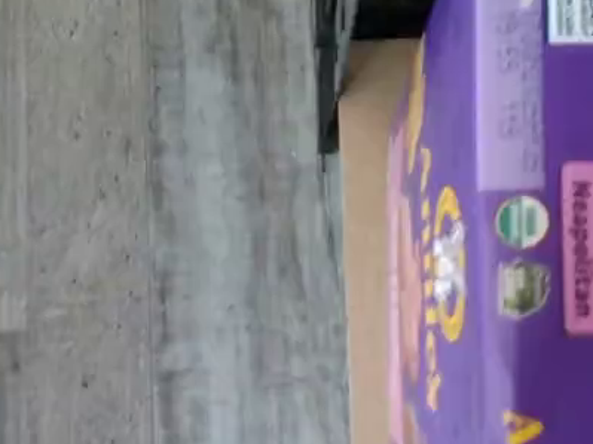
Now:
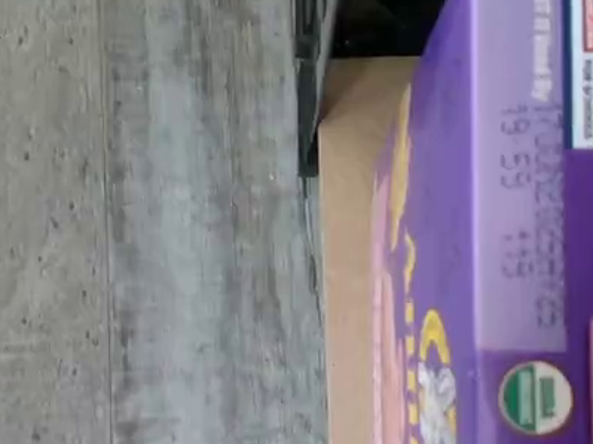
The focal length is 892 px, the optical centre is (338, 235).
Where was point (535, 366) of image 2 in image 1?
[522, 200]
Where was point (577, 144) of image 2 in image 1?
[552, 40]
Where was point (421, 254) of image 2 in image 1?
[435, 155]
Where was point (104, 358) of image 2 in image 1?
[145, 314]
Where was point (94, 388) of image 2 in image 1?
[136, 340]
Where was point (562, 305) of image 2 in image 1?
[541, 155]
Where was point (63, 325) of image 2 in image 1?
[108, 285]
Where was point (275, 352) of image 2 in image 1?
[298, 311]
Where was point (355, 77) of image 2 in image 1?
[369, 58]
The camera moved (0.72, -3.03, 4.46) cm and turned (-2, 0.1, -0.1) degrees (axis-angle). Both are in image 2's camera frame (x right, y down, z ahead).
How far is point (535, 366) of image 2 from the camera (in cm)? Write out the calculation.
In image 1: (522, 200)
Lens distortion: small
With the camera's turn undone = (522, 200) rotated by (2, -0.1, 0.1) degrees = (521, 169)
Shift in y = 169 − 366 = -197 px
Pixels from centre = 169 − 235 = -66 px
Depth = (focal length × move down − pixels from centre × move ahead) ÷ shift = (892 × (-3.03) − (-66) × 4.46) ÷ (-197) = (-2702.76 − (-294.36)) ÷ (-197) = -2408.4 ÷ (-197) = 12.2 cm
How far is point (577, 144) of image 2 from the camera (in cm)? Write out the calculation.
In image 1: (552, 40)
Lens distortion: small
With the camera's turn undone = (552, 40) rotated by (2, -0.1, 0.1) degrees = (552, 8)
Shift in y = 8 − 144 = -136 px
Pixels from centre = 8 − 235 = -227 px
Depth = (focal length × move down − pixels from centre × move ahead) ÷ shift = (892 × (-3.03) − (-227) × 4.46) ÷ (-136) = (-2702.76 − (-1012.42)) ÷ (-136) = -1690.34 ÷ (-136) = 12.4 cm
